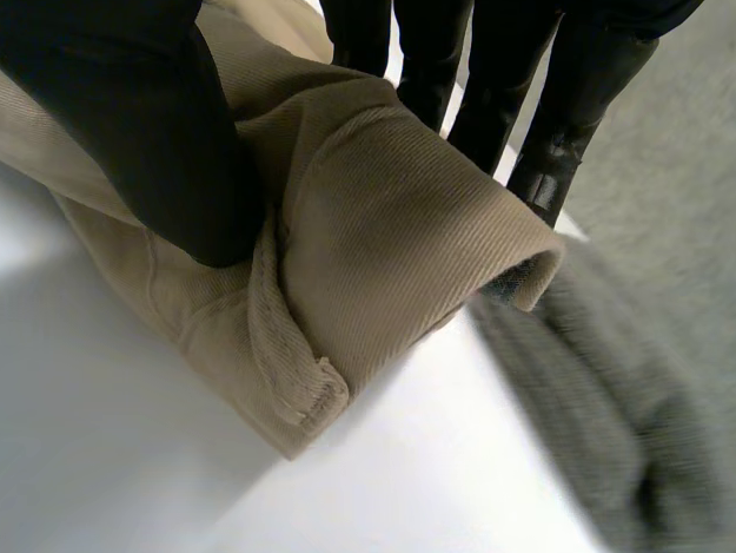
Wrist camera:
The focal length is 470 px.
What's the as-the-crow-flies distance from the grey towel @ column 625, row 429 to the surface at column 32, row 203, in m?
0.294
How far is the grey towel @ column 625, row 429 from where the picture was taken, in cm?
25.6
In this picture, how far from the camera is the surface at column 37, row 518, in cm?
11.7
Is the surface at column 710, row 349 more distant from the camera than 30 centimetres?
Yes
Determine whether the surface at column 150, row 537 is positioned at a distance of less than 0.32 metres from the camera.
Yes
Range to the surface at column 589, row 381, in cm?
25.7
